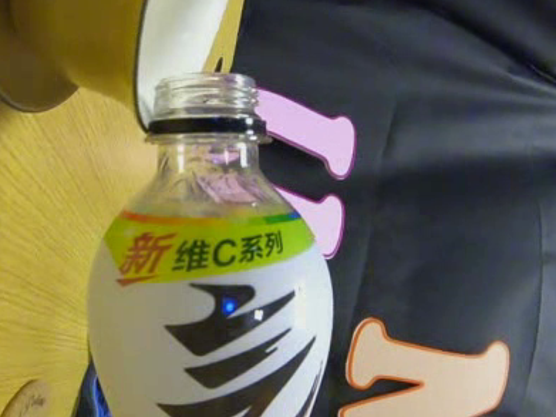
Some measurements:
Query: does the camera sit more than 8 in from the bottle at [211, 340]
Result: no
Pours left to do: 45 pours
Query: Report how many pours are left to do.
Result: There are 45 pours left to do.
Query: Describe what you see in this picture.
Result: An open clear plastic bottle with a green, white and black label stands in front of a yellowish wood-grain surface and a black sheet printed with pink and orange shapes.
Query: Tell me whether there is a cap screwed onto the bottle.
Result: No, the bottle's mouth is open.
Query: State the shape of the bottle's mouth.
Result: The bottle's mouth is round.
